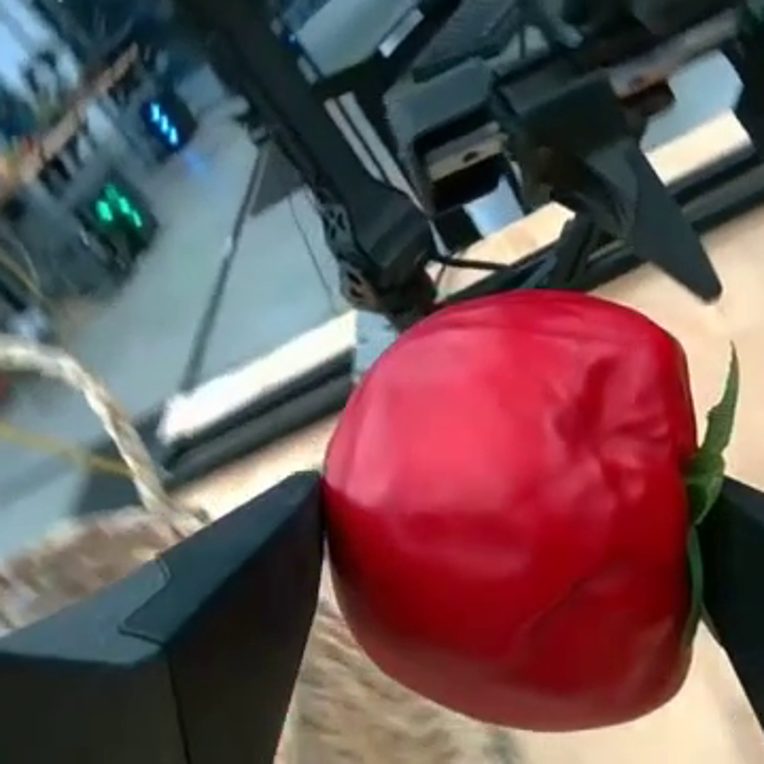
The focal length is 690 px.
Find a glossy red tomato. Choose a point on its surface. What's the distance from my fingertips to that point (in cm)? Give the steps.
Where the fingertips would meet: at (500, 508), depth ≈ 11.0 cm
Glossy red tomato: at (521, 510), depth ≈ 8.7 cm
Forward = object depth - fingertip depth = 8.7 - 11.0 = -2.3 cm
Right of the fingertips ≈ 0.1 cm
Down from the fingertips ≈ -0.4 cm
Total distance = √(forward² + right² + down²) = √((-2.3)² + 0.1² + (-0.4)²) = 2.3 cm
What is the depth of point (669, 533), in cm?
9.1
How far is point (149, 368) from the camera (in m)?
3.368
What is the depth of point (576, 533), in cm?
8.7
